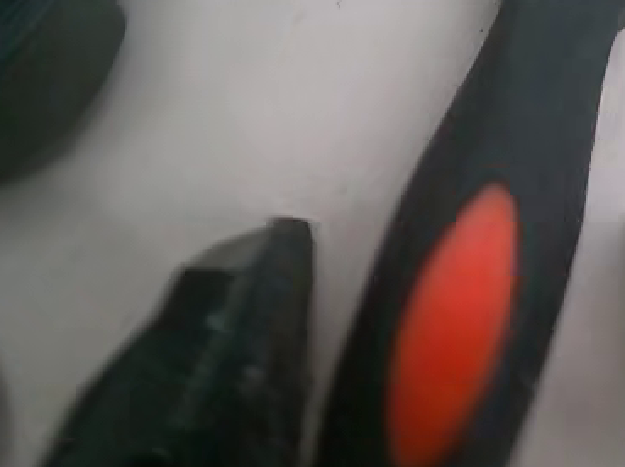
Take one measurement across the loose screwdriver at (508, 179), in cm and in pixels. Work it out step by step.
Actual size ≈ 2.2 cm
Edges: (426, 150), (584, 207)
Size in the image = √((584 − 426)² + (207 − 150)²) = 168 px
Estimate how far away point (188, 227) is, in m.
0.099
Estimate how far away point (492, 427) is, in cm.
7.6
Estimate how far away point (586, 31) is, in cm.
9.1
